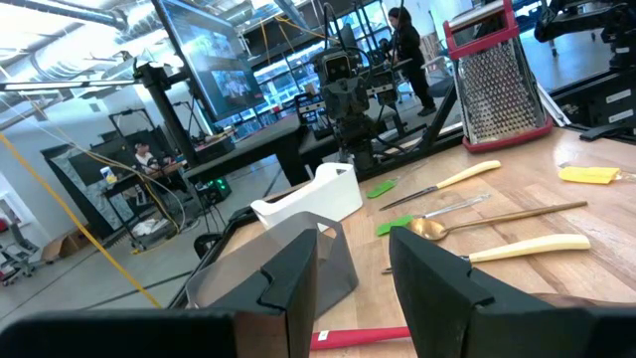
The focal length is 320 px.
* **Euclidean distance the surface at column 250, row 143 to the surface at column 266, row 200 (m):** 0.4
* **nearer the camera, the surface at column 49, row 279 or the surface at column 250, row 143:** surface at column 250, row 143
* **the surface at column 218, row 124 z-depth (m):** 1.1
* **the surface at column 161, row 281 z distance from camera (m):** 3.0
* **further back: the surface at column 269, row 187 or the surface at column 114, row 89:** surface at column 114, row 89
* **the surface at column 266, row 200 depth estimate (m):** 0.9
